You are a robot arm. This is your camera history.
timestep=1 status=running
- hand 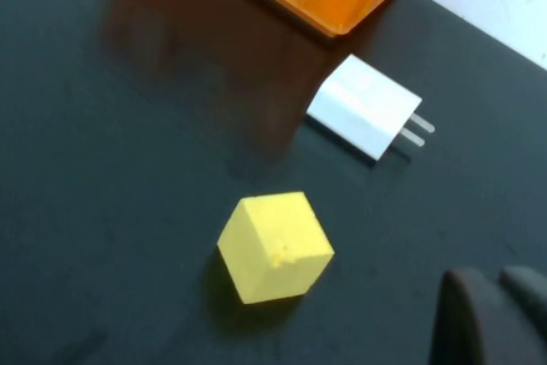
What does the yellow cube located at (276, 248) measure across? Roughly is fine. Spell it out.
five centimetres
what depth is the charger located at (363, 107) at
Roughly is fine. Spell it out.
forty-four centimetres
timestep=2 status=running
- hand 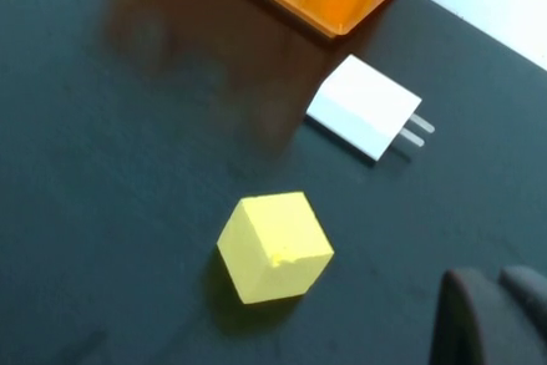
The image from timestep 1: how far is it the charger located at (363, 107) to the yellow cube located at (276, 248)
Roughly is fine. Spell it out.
fourteen centimetres
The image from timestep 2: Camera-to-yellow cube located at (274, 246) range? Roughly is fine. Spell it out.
thirty-three centimetres
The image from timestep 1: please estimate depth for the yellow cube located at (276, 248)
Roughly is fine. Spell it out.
thirty-three centimetres
